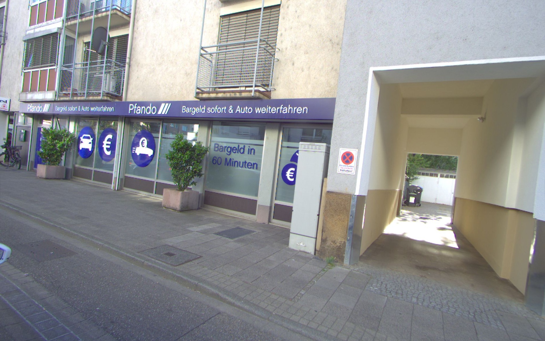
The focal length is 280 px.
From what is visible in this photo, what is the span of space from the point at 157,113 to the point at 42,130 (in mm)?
5725

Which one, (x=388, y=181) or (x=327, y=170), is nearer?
(x=327, y=170)

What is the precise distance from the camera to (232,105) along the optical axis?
6941mm

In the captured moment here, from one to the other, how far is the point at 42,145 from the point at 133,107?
7076mm

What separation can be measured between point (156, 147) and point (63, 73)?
211 inches

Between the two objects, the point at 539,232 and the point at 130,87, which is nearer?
the point at 539,232

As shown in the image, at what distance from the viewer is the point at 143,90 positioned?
30.4 ft

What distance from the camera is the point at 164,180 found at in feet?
28.9

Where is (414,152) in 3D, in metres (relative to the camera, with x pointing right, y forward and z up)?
(6.73, 13.40, 1.19)

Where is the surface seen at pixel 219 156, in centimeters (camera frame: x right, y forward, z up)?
(-158, 815, 62)

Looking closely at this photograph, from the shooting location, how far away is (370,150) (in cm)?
468

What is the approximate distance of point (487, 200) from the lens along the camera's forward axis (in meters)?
6.40

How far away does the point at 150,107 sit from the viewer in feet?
27.4

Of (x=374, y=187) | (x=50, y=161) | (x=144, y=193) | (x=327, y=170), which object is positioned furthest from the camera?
(x=50, y=161)

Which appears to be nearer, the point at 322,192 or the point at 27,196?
the point at 322,192

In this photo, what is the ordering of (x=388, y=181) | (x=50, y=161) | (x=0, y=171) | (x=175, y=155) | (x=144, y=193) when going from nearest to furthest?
(x=175, y=155) < (x=388, y=181) < (x=144, y=193) < (x=50, y=161) < (x=0, y=171)

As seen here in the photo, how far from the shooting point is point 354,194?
4.57m

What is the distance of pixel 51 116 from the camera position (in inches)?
481

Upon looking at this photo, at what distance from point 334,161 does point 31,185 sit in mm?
9621

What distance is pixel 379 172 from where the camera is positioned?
6.29 metres

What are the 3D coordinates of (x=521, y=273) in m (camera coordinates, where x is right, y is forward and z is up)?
(3.93, 4.45, -1.46)

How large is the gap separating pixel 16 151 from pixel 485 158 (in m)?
17.8

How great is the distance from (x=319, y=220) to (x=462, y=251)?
14.3 feet
